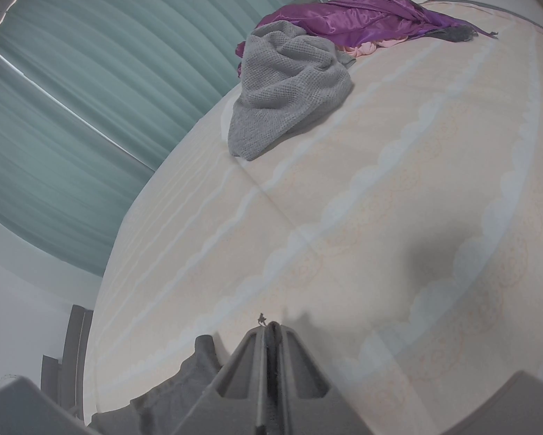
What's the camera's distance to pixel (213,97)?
117.8 cm or so.
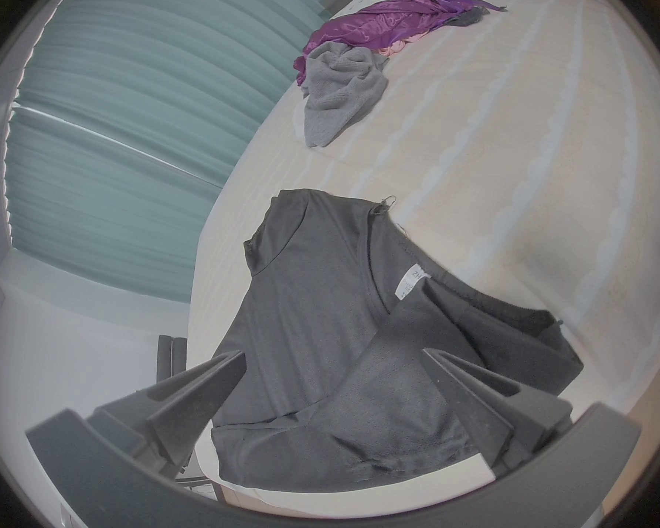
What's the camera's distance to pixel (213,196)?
144.5 cm or so.
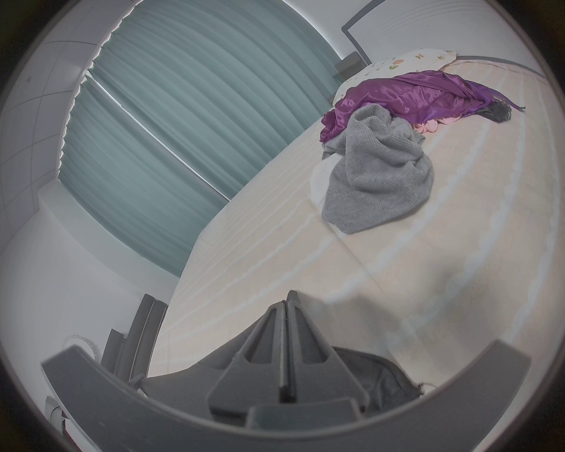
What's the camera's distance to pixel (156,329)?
138.5 cm or so.
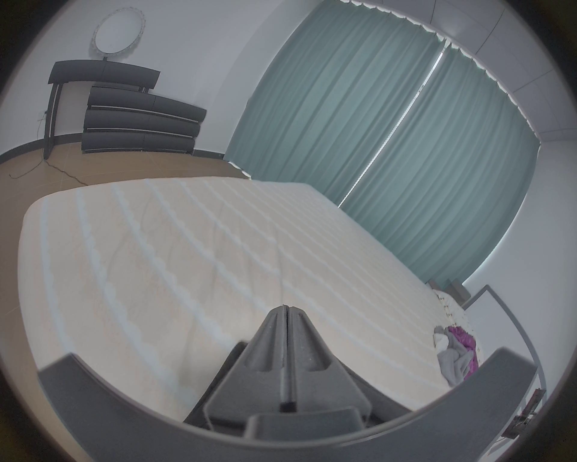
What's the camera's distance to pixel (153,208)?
23.4 cm or so.
